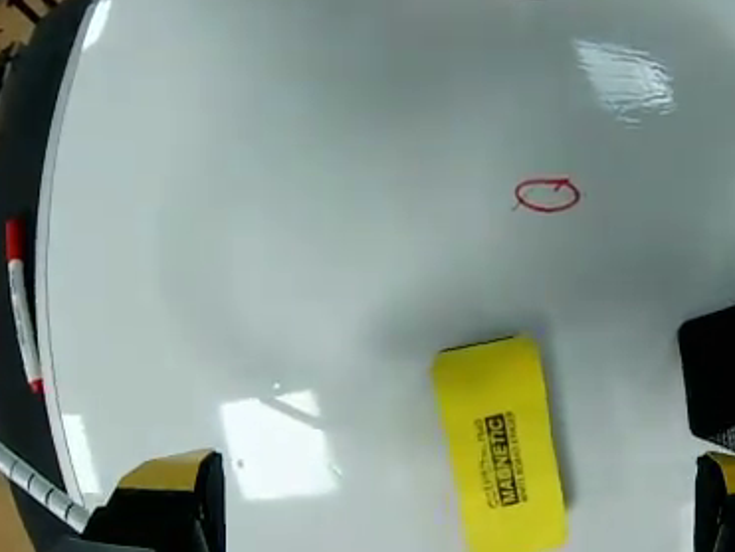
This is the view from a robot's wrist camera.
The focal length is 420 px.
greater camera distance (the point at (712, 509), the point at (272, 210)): The point at (272, 210)
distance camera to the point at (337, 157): 224 mm
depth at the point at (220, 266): 226 mm
